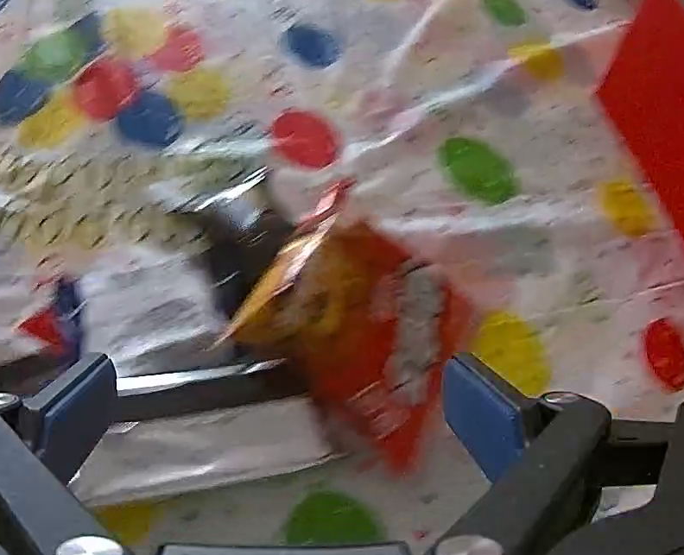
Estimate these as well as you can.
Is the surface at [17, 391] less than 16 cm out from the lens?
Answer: No
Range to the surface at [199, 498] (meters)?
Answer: Roughly 0.248 m
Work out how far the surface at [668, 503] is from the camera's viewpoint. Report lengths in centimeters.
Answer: Roughly 6.9 cm
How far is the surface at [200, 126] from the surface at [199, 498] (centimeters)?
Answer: Roughly 20.8 cm
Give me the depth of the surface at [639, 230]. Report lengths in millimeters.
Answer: Roughly 373 mm
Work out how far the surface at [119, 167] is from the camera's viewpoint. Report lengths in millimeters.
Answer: Roughly 327 mm
